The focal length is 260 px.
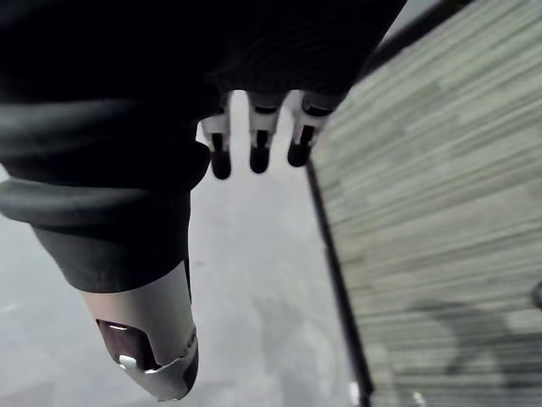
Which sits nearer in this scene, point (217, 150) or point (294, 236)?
point (217, 150)

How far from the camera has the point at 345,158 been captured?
28.89 inches

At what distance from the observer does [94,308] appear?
2.68 inches

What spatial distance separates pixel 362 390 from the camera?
561 millimetres

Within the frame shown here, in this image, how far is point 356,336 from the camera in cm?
61.3

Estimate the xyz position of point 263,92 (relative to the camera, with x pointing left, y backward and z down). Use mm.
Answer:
(0, -84, -40)

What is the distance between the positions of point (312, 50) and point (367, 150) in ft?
2.242

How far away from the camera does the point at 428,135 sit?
58.1cm

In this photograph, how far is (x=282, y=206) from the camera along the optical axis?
0.614 metres

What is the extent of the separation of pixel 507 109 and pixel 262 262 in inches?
21.93

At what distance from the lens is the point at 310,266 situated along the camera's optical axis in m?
0.604

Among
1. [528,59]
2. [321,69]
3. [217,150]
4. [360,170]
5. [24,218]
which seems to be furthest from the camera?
[360,170]

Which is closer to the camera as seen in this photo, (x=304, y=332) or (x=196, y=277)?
(x=196, y=277)

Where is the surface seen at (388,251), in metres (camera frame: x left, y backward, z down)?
(-0.288, -0.596, 0.091)

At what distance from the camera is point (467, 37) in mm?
557

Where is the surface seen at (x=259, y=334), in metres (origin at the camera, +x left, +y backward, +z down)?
(0.010, -0.438, 0.211)

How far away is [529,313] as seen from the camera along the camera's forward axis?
0.407 meters

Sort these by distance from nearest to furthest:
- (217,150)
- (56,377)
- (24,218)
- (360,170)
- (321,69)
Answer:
(24,218), (321,69), (217,150), (56,377), (360,170)

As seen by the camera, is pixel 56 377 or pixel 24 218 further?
pixel 56 377

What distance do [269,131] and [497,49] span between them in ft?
2.201

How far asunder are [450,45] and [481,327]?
608 millimetres

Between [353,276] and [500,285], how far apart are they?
0.281 metres

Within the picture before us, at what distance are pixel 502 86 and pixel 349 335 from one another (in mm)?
616
